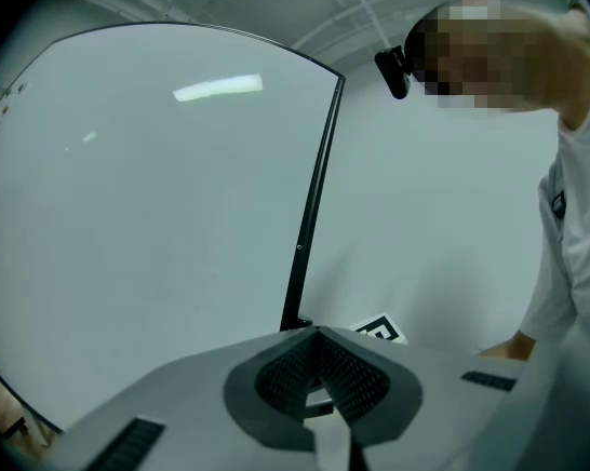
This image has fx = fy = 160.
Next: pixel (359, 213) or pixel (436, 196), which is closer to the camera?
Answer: Pixel (436, 196)
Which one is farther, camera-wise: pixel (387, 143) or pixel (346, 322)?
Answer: Pixel (387, 143)
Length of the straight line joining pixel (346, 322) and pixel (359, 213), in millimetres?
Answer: 463 mm
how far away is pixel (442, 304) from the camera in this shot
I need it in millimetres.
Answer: 364 mm
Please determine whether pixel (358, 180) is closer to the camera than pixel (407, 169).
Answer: No
